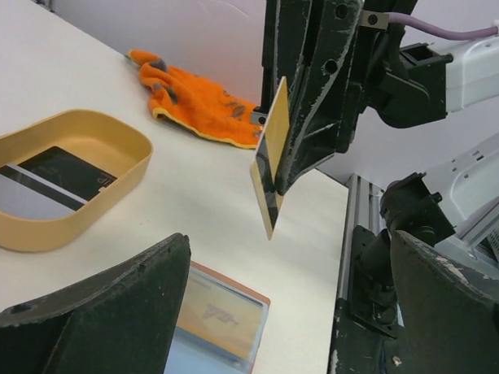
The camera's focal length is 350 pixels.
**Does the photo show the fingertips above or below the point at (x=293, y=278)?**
The fingertips appear above the point at (x=293, y=278) in the photo.

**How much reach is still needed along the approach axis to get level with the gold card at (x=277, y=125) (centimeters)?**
6.3 centimeters along the approach axis.

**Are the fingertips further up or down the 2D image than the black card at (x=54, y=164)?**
The fingertips are further down in the 2D image.

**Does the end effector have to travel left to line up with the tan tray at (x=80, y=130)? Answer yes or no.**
Yes

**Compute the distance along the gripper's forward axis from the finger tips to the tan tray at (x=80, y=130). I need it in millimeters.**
Something like 237 millimeters.

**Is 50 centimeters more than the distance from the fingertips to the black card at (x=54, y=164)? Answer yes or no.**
Yes

